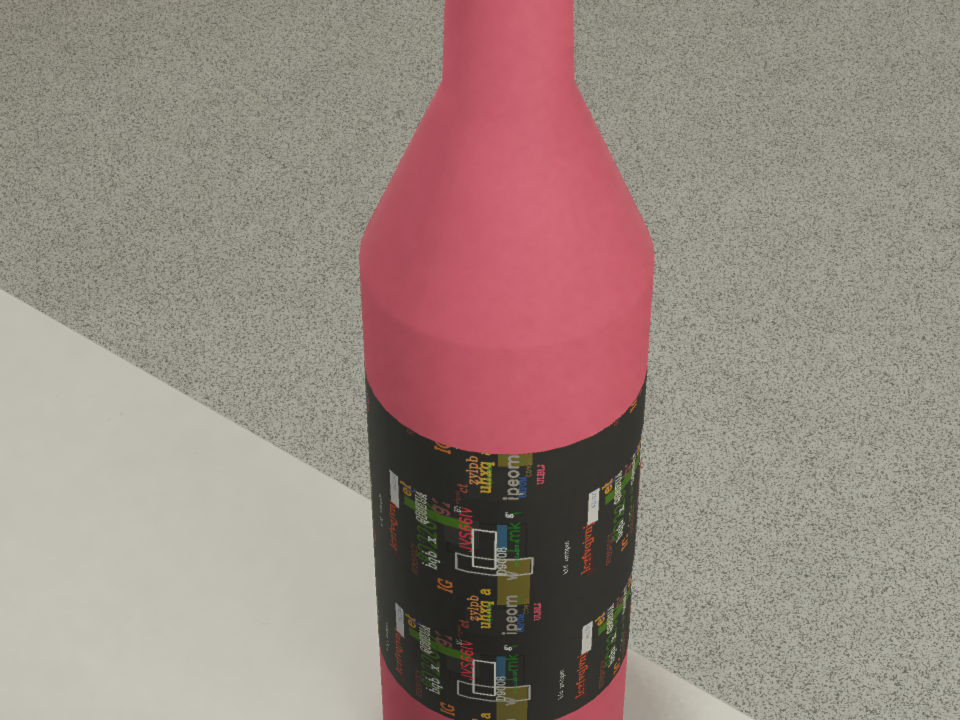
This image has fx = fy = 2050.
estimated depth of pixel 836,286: 1935 millimeters
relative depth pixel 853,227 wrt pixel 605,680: 1399 millimeters
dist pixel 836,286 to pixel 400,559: 1418 millimeters
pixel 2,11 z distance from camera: 2304 millimeters
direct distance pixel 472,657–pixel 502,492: 67 millimeters
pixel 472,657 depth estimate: 577 millimeters
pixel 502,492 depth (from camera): 532 millimeters
